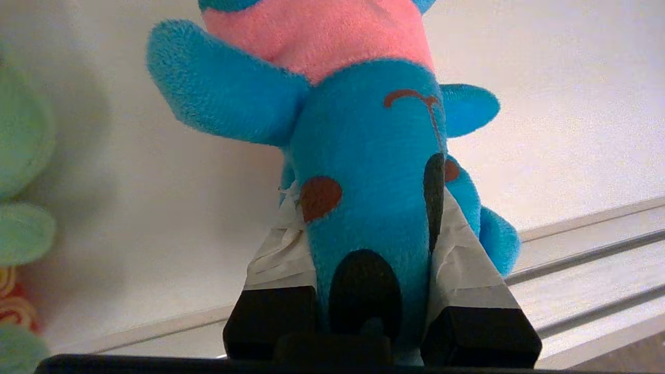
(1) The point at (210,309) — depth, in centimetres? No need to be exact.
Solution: 21cm
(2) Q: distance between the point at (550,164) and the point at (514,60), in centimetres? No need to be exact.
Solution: 10cm
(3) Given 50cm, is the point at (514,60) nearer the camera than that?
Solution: yes
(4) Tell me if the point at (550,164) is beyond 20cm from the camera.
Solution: yes
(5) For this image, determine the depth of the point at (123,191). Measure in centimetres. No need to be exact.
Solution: 20cm
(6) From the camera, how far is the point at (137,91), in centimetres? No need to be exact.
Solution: 21cm
